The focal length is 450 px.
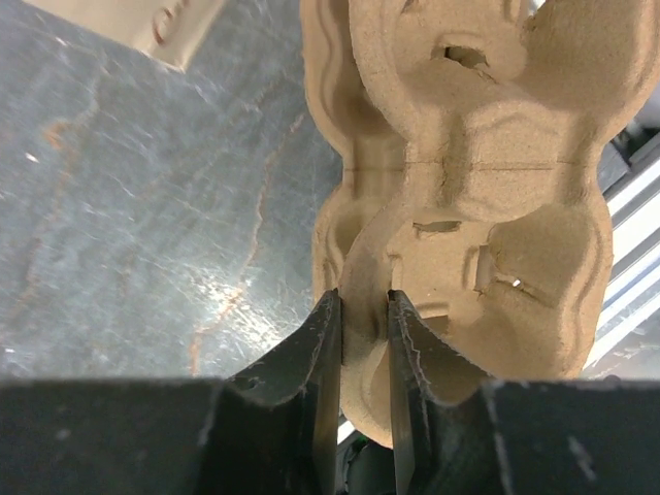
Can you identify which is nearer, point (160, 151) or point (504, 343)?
point (504, 343)

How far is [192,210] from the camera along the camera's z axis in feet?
0.98

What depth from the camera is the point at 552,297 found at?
0.547ft

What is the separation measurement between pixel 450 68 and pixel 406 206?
5.1 cm

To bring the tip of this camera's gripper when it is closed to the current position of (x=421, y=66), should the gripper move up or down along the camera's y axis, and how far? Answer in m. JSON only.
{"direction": "up", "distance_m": 0.075}

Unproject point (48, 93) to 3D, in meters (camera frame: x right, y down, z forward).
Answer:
(-0.170, -0.094, 0.287)

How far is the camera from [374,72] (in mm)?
112

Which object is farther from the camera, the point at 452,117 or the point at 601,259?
the point at 601,259

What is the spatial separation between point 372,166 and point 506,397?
184 mm

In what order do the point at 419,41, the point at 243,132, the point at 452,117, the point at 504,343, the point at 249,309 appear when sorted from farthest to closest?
the point at 249,309
the point at 243,132
the point at 504,343
the point at 419,41
the point at 452,117

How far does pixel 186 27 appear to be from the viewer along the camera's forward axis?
24.9 cm

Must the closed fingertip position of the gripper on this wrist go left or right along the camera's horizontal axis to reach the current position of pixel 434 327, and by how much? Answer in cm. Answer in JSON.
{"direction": "right", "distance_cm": 3.3}

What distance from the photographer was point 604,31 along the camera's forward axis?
13.3 cm

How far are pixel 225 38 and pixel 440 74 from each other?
18.3 cm

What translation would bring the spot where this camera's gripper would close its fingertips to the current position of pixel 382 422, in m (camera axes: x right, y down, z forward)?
(0.007, 0.046, 0.010)

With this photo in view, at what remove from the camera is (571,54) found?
0.14 metres

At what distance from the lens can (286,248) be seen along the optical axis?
0.30m

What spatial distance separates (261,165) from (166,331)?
0.435ft

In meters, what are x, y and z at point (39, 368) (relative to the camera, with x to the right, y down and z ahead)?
(-0.200, 0.084, 0.326)

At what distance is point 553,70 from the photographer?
5.77 inches

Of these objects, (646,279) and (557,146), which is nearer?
(557,146)

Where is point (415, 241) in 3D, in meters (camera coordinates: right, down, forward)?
(0.034, -0.002, 0.177)

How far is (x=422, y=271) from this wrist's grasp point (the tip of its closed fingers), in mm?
43

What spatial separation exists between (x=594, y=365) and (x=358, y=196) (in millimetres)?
230

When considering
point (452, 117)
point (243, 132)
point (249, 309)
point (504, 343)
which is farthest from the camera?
point (249, 309)

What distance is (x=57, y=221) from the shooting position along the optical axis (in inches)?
11.95

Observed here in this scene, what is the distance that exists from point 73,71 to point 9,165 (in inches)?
2.87
